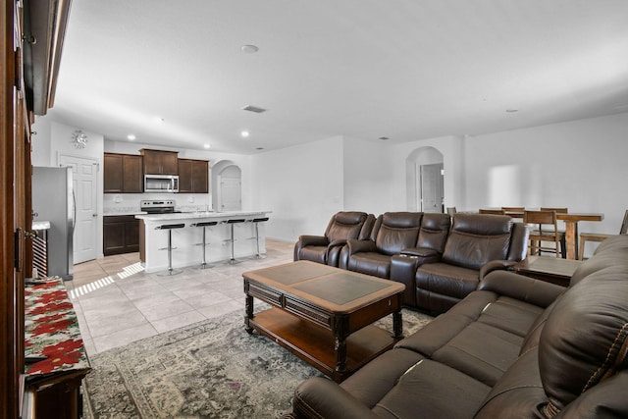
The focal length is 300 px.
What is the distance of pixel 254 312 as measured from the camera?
10.3ft

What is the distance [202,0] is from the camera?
2162 mm

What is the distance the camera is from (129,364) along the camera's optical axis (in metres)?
2.20

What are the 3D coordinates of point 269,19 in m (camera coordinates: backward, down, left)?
(-2.40, -1.53, 0.36)

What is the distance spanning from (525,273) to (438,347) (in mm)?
1529

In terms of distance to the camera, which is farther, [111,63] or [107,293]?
[107,293]

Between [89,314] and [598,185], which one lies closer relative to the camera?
[89,314]

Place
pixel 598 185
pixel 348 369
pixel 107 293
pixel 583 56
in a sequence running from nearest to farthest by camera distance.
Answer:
pixel 348 369 < pixel 583 56 < pixel 107 293 < pixel 598 185

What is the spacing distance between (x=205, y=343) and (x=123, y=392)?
0.68 meters

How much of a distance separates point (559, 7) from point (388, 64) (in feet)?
4.71

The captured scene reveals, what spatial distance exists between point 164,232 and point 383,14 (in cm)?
464

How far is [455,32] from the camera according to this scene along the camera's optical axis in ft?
8.66

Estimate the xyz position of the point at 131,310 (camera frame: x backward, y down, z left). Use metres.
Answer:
(-3.26, 1.11, 1.99)

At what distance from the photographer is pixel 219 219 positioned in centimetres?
570

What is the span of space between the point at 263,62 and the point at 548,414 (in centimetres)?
337

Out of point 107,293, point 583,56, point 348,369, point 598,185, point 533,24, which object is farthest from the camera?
point 598,185

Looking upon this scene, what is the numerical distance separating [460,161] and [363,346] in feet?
20.8

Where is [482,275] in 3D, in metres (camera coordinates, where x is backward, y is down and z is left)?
(-2.64, 0.58, -1.49)

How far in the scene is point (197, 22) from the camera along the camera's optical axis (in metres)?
2.42

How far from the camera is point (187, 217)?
17.3 feet

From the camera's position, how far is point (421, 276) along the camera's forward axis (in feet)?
9.91

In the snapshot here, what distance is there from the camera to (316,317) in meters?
2.06

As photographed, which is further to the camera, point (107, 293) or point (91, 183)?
point (91, 183)
